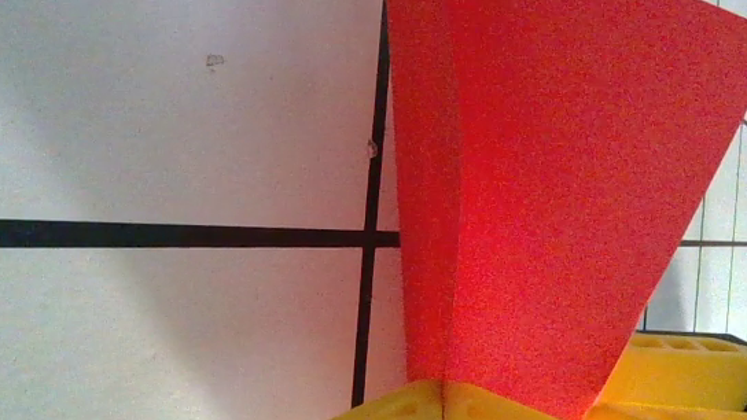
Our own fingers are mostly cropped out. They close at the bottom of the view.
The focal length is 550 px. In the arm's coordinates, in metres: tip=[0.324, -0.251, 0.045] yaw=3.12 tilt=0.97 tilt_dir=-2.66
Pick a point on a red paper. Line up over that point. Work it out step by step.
Red paper: at (573, 95)
Where the gripper would land: (306, 366)
Offset right in the picture ≈ 0.044 m
Offset up in the picture ≈ 0.059 m
Picture right, in the arm's axes = (cos(yaw), sin(yaw)) = (cos(3.12), sin(3.12)) = (-1.000, 0.022)
Picture up, in the arm's axes = (-sin(yaw), cos(yaw)) = (-0.022, -1.000)
Move = offset right × picture right + offset up × picture up = 0.044 × (-1.000, 0.022) + 0.059 × (-0.022, -1.000) = (-0.045, -0.058) m
New position = tip + move = (0.324, -0.251) + (-0.045, -0.058) = (0.279, -0.309) m
Distance to move = √((-0.045)² + (-0.058)²) = 0.073 m
Lined up to begin with (within 0.02 m)? 0.073 ≥ 0.02, so no
